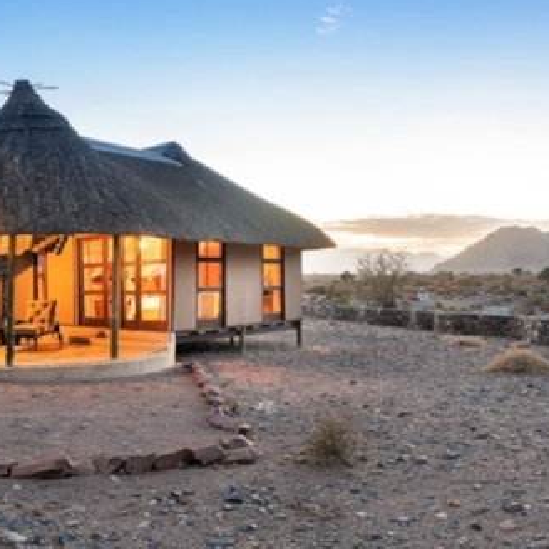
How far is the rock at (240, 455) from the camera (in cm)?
693.8
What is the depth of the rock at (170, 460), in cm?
666.4
